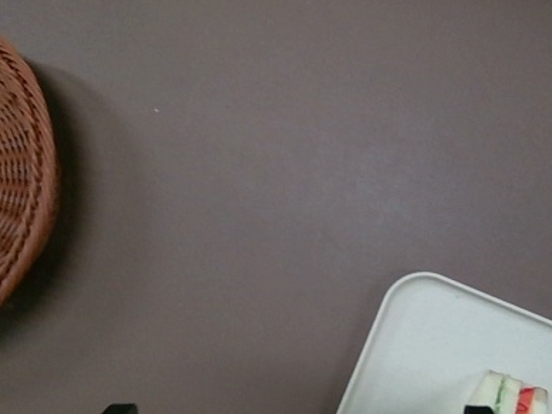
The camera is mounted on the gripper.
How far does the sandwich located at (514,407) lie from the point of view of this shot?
That's 38.1cm.
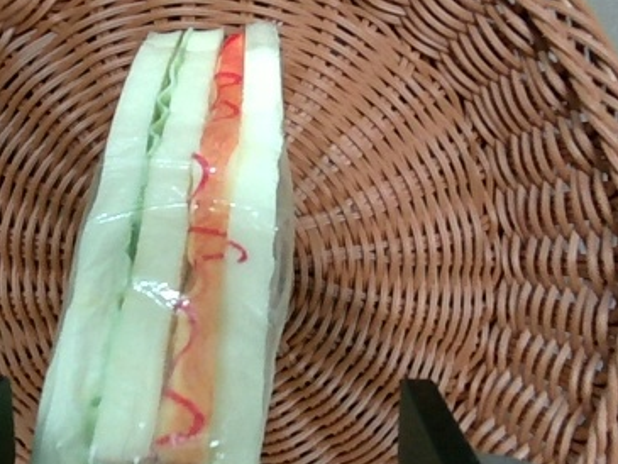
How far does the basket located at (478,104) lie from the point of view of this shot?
That's 23.8cm.
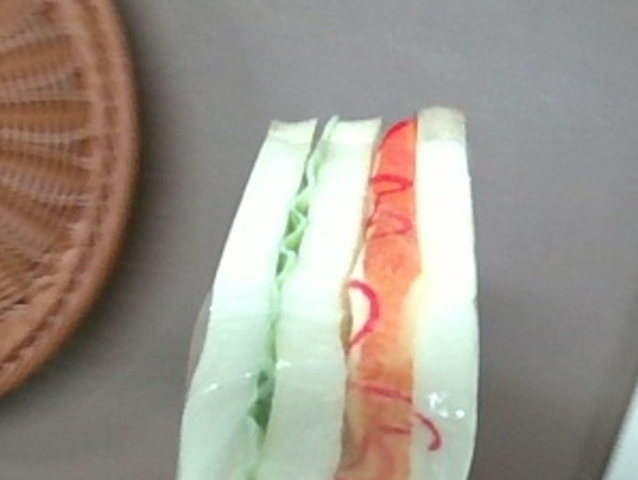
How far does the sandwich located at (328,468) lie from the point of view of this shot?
That's 12.4cm.
